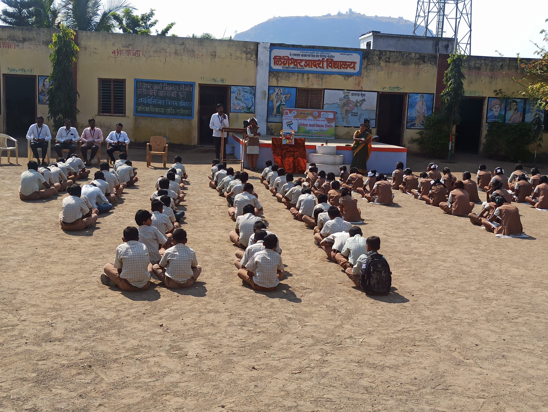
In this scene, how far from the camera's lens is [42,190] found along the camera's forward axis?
413 inches

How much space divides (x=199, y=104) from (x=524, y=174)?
1215 cm

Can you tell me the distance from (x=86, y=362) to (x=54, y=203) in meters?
6.62

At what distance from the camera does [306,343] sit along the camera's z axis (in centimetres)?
497

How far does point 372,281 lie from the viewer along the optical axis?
637 centimetres

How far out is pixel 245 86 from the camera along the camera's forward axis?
763 inches

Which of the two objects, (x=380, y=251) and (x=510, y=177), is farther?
(x=510, y=177)

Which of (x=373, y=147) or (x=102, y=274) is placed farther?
(x=373, y=147)

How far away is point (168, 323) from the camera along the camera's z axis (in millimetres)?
5195

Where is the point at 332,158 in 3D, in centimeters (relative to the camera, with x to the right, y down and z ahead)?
(185, -148, 1606)

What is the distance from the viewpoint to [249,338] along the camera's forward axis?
500 cm

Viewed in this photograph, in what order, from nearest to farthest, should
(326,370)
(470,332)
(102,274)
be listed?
1. (326,370)
2. (470,332)
3. (102,274)

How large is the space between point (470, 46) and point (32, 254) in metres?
36.9

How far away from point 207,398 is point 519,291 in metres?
4.70

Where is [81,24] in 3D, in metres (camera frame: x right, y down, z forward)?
(-9.04, -8.52, 24.03)

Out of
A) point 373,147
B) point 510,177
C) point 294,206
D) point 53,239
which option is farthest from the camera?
point 373,147

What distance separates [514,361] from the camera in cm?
477

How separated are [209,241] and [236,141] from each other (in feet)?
34.6

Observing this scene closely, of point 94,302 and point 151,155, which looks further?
point 151,155

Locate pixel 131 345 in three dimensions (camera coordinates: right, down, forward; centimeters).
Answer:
(-131, 128, 469)

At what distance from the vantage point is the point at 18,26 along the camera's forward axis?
61.6 feet

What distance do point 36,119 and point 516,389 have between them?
1567 cm

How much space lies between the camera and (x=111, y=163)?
51.0ft
